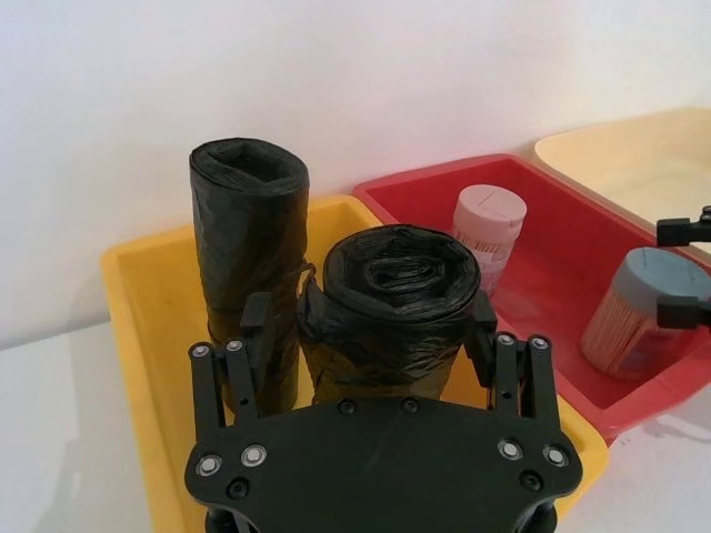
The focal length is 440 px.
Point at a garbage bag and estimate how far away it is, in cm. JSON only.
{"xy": [381, 332], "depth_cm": 11.3}
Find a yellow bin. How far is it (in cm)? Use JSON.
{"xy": [151, 277], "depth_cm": 27.7}
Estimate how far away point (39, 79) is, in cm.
22.0
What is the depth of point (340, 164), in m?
0.346
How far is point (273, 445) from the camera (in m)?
0.103
